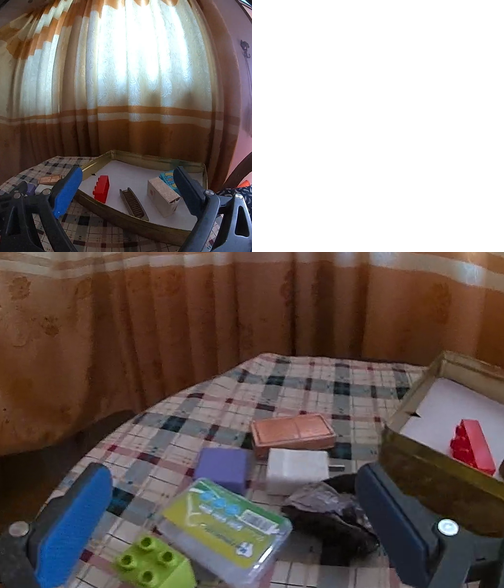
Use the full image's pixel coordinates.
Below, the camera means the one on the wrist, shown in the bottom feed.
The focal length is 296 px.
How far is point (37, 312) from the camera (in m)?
0.828
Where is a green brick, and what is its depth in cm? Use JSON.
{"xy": [154, 574], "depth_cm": 12.1}
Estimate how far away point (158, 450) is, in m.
0.259
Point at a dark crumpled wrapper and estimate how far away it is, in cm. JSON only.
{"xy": [330, 514], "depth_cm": 16.3}
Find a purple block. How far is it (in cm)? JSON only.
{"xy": [223, 468], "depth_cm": 22.2}
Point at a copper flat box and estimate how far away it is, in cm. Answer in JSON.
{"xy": [293, 430], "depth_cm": 26.1}
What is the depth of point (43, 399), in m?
0.895
